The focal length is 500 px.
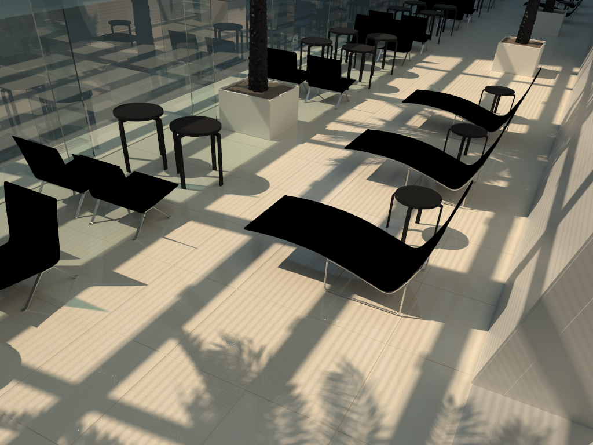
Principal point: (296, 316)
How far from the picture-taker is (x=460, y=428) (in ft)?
13.0

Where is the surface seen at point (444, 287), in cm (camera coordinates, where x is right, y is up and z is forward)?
(159, 32, 544)

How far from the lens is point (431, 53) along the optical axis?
13.9 m

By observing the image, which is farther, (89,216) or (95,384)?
(89,216)

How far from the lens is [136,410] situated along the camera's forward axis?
396cm

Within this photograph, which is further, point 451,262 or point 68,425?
point 451,262

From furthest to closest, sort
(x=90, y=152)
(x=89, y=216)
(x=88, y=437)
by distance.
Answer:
(x=90, y=152), (x=89, y=216), (x=88, y=437)

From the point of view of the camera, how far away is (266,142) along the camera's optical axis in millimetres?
8350

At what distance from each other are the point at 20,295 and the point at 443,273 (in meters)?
4.43

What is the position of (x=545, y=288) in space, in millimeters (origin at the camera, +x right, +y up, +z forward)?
(1790, 203, 3633)

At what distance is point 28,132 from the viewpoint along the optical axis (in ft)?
20.9

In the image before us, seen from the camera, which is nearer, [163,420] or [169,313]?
[163,420]

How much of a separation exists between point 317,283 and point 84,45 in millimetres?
4605

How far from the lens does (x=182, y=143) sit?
816 centimetres

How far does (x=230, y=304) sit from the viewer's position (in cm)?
503

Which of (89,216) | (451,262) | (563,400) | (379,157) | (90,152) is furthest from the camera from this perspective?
(379,157)

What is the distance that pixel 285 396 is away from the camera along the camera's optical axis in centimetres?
414

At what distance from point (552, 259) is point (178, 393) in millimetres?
3142

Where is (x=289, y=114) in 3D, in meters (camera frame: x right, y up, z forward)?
(-0.12, 3.50, 8.75)

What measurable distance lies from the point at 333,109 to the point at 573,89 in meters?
5.99

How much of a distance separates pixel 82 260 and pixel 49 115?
243 cm

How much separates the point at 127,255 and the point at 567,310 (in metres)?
4.36

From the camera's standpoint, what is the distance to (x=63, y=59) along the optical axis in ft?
20.0
